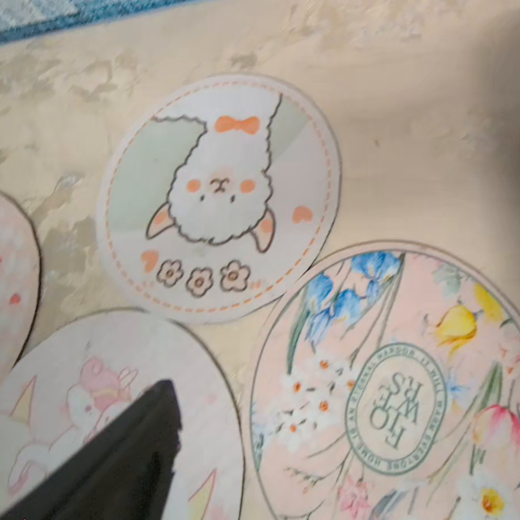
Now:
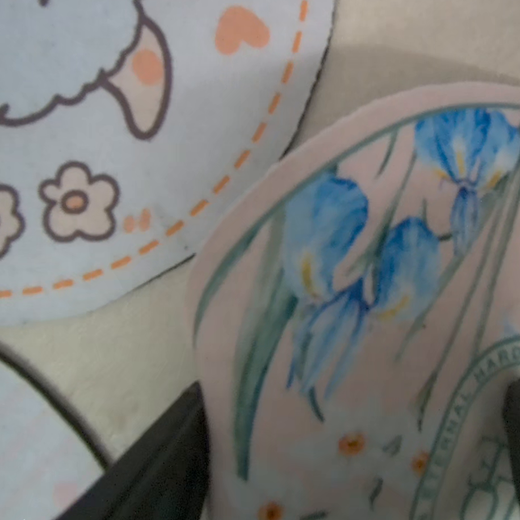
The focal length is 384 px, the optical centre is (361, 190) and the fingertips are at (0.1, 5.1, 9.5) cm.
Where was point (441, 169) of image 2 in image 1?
[362, 273]
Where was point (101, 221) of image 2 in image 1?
[242, 284]
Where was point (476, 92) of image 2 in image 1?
[382, 242]
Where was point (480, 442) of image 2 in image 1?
[380, 387]
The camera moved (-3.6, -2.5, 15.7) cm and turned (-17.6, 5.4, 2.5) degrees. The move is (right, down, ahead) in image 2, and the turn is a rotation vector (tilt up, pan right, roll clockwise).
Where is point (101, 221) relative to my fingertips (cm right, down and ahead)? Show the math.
In image 1: (242, 284)
Lens distortion: small
Corrected for the turn = (242, 284) rotated by (17.6, -5.4, -2.5) degrees = (207, 171)
Shift in x = 207 - 101 = 106 px
Pixels from centre = 207 - 361 = -154 px
Depth = (focal length × move right - pixels from centre × move ahead) / shift = (384 × (-3.6) - (-154) × 15.7) / 106 = (-1382.4 - (-2417.8)) / 106 = 1035.4 / 106 = 9.8 cm
Right of the camera = (x - centre x) × depth / focal length = (101 - 361) × 9.8 / 384 = -6.6 cm
Down from the camera = (y - centre y) × depth / focal length = (221 - 190) × 9.8 / 384 = 0.8 cm
From the fingertips = (right, down, depth) - fingertips = (-6.6, 0.8, 9.8) - (0.1, 5.1, 9.5) = (-6.7, -4.3, 0.3) cm
Would the fingertips close on that exact spot? no
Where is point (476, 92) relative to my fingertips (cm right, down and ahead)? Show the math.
In image 1: (382, 242)
Lens distortion: small
Corrected for the turn = (382, 242) rotated by (17.6, -5.4, -2.5) degrees = (345, 123)
Shift in x = 345 - 476 = -131 px
Pixels from centre = 345 - 361 = -16 px
Depth = (focal length × move right - pixels from centre × move ahead) / shift = (384 × (-3.6) - (-16) × 15.7) / (-131) = (-1382.4 - (-251.2)) / (-131) = -1131.2 / (-131) = 8.6 cm
Right of the camera = (x - centre x) × depth / focal length = (476 - 361) × 8.6 / 384 = 2.6 cm
Down from the camera = (y - centre y) × depth / focal length = (92 - 190) × 8.6 / 384 = -2.2 cm
From the fingertips = (right, down, depth) - fingertips = (2.6, -2.2, 8.6) - (0.1, 5.1, 9.5) = (2.5, -7.3, -0.9) cm
Would the fingertips close on that exact spot? no
